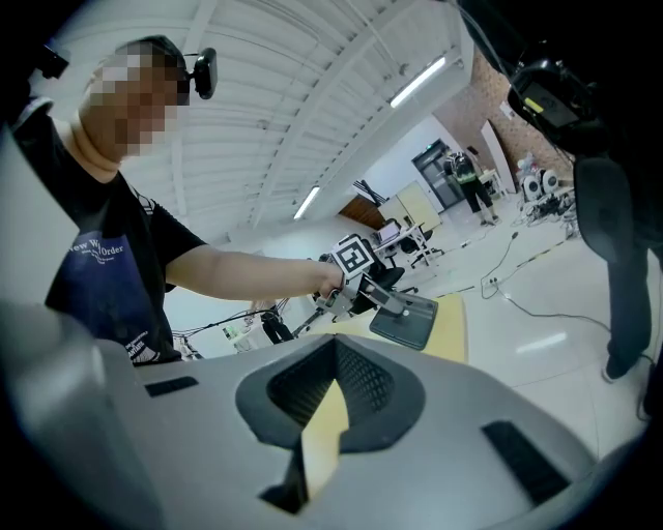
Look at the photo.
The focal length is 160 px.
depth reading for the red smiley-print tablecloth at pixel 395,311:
no red smiley-print tablecloth in this image
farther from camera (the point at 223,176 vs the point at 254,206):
the point at 254,206
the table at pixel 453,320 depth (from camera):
0.25 m
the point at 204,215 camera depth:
2.35 m
